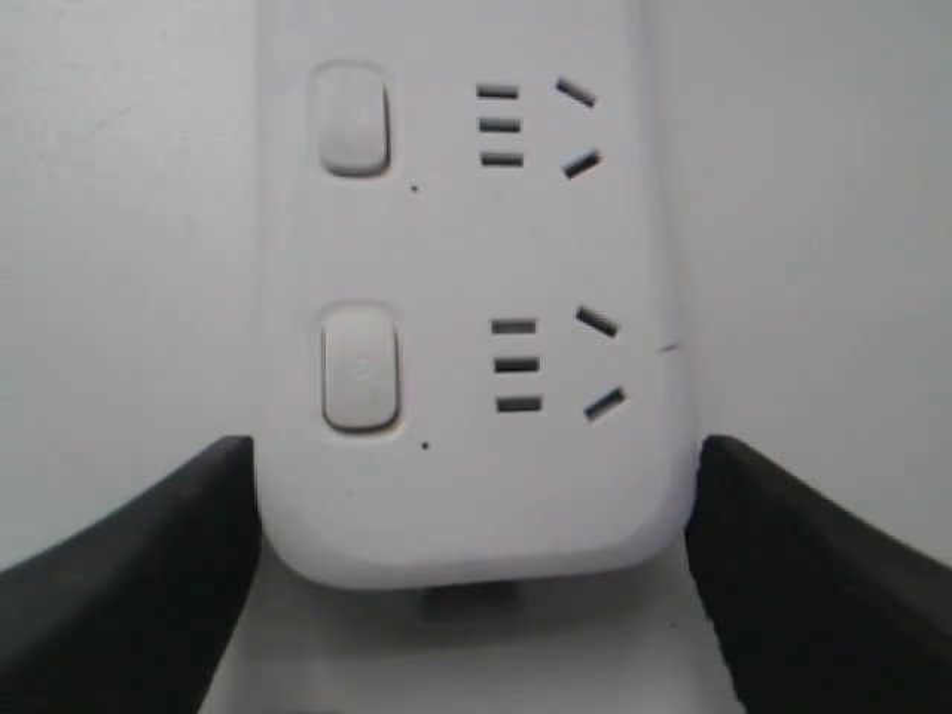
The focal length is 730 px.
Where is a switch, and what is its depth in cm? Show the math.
Pixel: (362, 394)
Opposite edges: (360, 305), (360, 430)
Apparent size = 430 - 305 = 125 px
Physical size ≈ 2.0 cm
Depth = focal length · physical size / apparent size = 730 · 2.0 / 125 = 11.7 cm
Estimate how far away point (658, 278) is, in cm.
12.5
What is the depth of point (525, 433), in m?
0.11
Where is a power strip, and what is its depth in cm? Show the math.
Pixel: (473, 420)
Opposite edges: (261, 294), (671, 294)
Apparent size = 671 - 261 = 410 px
Physical size ≈ 6.8 cm
Depth = focal length · physical size / apparent size = 730 · 6.8 / 410 = 12.1 cm
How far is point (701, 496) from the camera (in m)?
0.10
